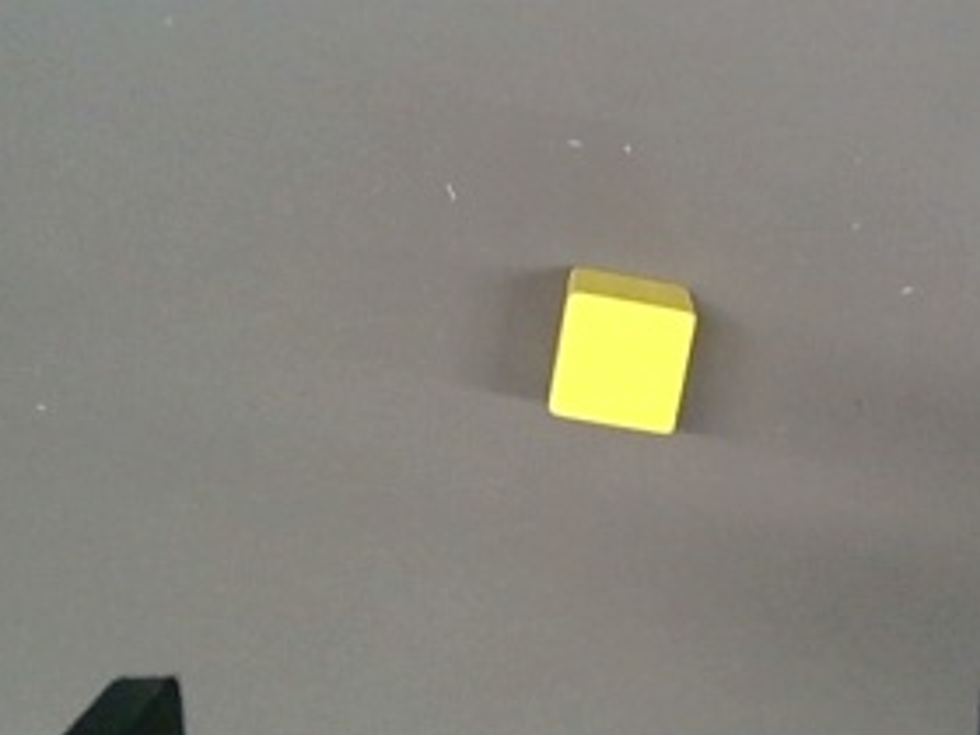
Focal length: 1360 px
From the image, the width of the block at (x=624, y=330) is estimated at 2 inches.
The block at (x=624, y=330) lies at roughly 20 inches from the camera.
